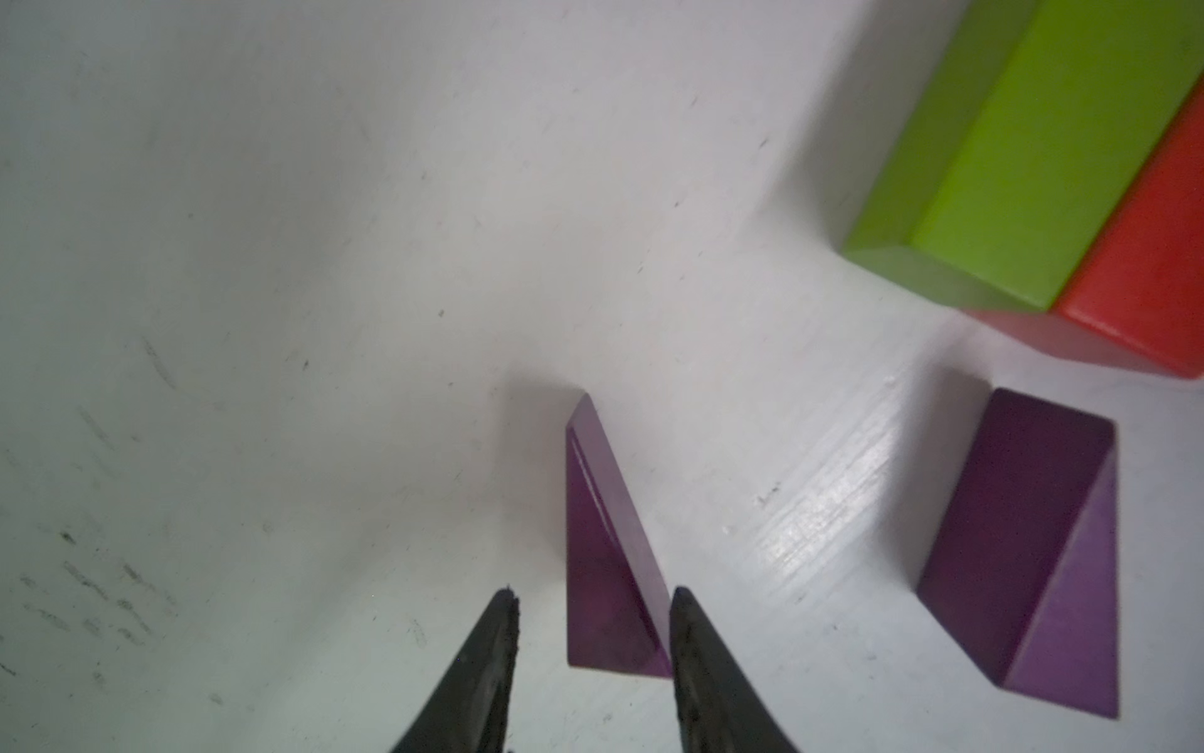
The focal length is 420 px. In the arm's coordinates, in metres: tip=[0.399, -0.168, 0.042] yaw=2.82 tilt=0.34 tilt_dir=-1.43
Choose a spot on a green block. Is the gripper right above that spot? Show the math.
Green block: pixel (1060, 85)
Spot straight below the gripper: (598, 593)
Gap right in the image ≈ 0.079 m
Gap up in the image ≈ 0.098 m
Image right, in the arm's axes = (cos(yaw), sin(yaw)) = (cos(2.82), sin(2.82)) = (-0.949, 0.316)
Image up, in the arm's axes = (-sin(yaw), cos(yaw)) = (-0.316, -0.949)
Move = gap right * image right + gap up * image up = 0.079 * (-0.949, 0.316) + 0.098 * (-0.316, -0.949) = (-0.106, -0.068) m
Goal = tip + move = (0.399, -0.168) + (-0.106, -0.068) = (0.293, -0.236) m
Length of the move = sqrt((-0.106)^2 + (-0.068)^2) = 0.126 m
Lined up (within 0.02 m)? 0.126 >= 0.02, so no
